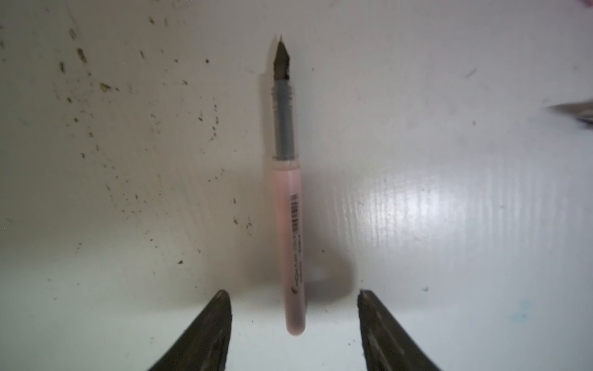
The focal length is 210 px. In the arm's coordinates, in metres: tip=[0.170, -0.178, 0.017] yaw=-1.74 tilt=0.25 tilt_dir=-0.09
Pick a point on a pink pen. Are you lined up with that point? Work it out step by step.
Pink pen: at (290, 225)
Spot straight below the gripper: (294, 290)
Offset right in the picture: about -0.001 m
Offset up in the picture: about 0.032 m
Picture right, in the arm's axes = (cos(yaw), sin(yaw)) = (cos(-1.74), sin(-1.74)) = (-0.168, -0.986)
Picture up, in the arm's axes = (-sin(yaw), cos(yaw)) = (0.986, -0.168)
Move = offset right * picture right + offset up * picture up = -0.001 * (-0.168, -0.986) + 0.032 * (0.986, -0.168) = (0.032, -0.004) m
New position = tip + move = (0.170, -0.178) + (0.032, -0.004) = (0.202, -0.182) m
Distance to move = sqrt(0.032^2 + (-0.004)^2) = 0.032 m
Lined up (within 0.02 m)? 0.032 >= 0.02, so no
